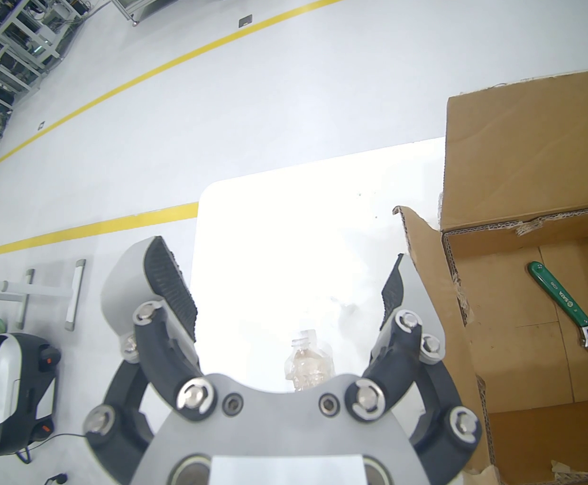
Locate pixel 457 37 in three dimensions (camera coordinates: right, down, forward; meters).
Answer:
(0.897, -1.121, 1.164)

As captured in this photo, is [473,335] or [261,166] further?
[261,166]

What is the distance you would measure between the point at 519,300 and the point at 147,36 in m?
3.313

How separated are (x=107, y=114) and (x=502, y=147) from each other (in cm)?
273.8

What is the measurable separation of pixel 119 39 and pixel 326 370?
3714mm

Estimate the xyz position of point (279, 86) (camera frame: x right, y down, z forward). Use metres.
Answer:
(-0.090, -0.979, 1.404)

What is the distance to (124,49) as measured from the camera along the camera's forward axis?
84.81 inches

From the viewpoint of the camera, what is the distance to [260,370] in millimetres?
397

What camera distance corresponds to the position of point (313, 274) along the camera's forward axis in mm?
418

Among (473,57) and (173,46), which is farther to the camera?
(173,46)

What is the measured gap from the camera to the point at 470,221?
0.229m

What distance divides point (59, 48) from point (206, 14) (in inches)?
109.56

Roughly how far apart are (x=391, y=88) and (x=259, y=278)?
129.9 centimetres

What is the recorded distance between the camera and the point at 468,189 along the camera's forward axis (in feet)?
0.705

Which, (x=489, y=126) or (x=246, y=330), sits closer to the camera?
(x=489, y=126)

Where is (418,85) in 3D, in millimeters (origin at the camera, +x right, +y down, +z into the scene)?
(647, -814, 1156)

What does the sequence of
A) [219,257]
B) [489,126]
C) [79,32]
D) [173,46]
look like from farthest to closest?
[79,32] → [173,46] → [219,257] → [489,126]

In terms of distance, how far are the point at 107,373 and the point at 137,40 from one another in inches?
119.65

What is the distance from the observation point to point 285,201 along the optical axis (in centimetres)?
47.4

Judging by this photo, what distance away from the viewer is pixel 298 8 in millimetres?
1562

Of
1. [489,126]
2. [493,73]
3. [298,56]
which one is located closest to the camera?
[489,126]

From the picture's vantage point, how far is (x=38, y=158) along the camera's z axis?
2.088 metres

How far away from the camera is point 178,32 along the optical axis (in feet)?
6.299
